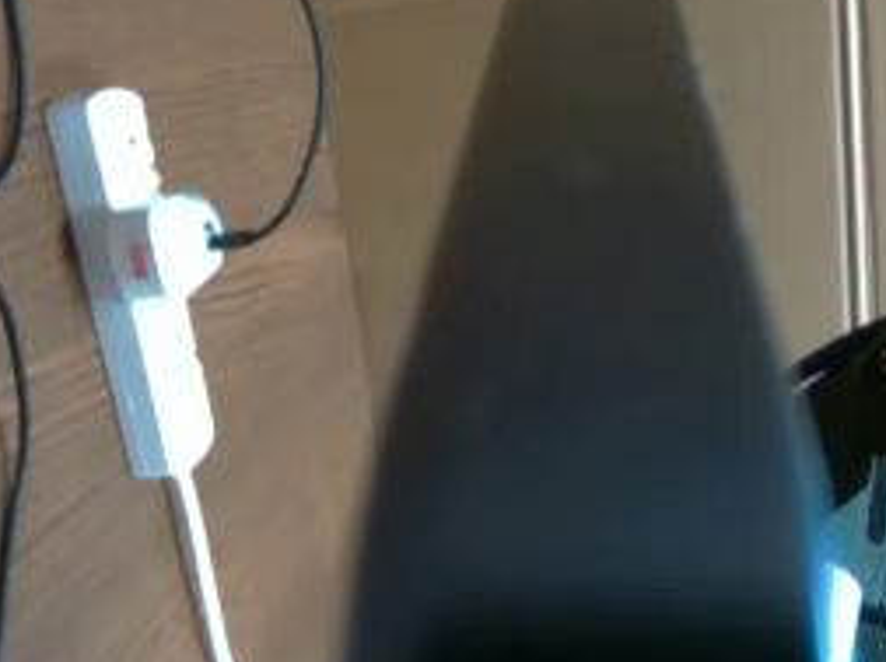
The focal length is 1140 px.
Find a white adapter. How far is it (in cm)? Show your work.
Pixel: (148, 232)
Endpoints: (113, 90), (200, 458)
Apparent size = sqrt((200 - 113)^2 + (458 - 90)^2) = 378 px
Physical size: about 20.4 cm
Depth = focal length * physical size / apparent size = 1140 * 20.4 / 378 = 61.5 cm
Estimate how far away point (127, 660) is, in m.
0.596
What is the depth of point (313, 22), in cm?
93.2
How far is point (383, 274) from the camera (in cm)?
100.7
